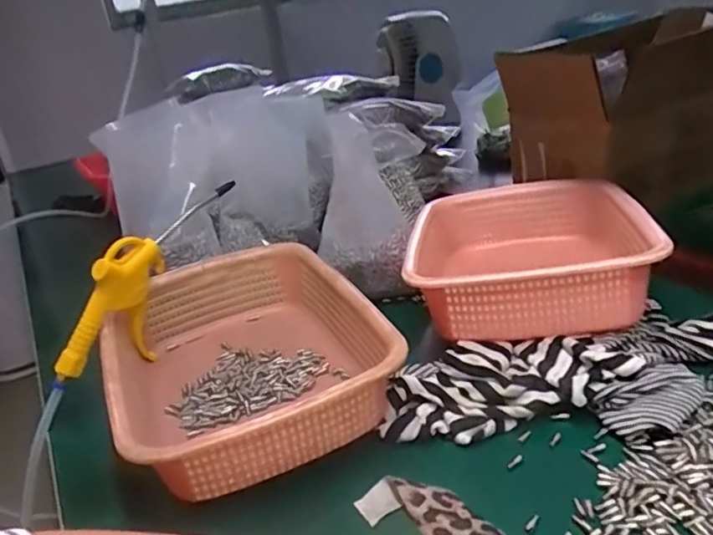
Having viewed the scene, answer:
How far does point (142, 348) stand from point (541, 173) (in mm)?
546

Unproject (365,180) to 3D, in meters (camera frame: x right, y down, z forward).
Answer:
(0.009, -0.094, 0.638)

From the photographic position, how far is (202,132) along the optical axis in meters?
0.715

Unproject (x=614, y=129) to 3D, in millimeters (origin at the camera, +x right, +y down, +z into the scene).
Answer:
(297, -158, 685)

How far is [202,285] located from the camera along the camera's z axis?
647 millimetres

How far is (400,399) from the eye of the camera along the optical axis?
48.0cm

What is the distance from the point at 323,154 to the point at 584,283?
0.482m

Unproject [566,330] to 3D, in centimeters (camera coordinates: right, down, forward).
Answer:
(17.2, 5.2, 48.9)

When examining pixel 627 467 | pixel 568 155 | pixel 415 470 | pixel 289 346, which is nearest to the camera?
pixel 627 467

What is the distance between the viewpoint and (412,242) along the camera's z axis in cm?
60.2

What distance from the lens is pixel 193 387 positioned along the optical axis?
1.833 feet

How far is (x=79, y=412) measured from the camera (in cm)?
55.6

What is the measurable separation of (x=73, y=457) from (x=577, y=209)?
59.3cm

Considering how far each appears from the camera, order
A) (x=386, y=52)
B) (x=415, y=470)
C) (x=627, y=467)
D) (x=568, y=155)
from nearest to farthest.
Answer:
(x=627, y=467) < (x=415, y=470) < (x=568, y=155) < (x=386, y=52)

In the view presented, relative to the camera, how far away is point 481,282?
1.562 feet

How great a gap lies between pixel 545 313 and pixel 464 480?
0.492 ft

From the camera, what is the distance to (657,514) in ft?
1.191

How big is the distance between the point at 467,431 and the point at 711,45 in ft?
1.938

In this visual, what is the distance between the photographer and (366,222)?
2.140ft

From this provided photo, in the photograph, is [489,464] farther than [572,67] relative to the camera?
No

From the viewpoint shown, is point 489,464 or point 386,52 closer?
point 489,464

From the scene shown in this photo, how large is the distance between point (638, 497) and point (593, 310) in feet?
0.492
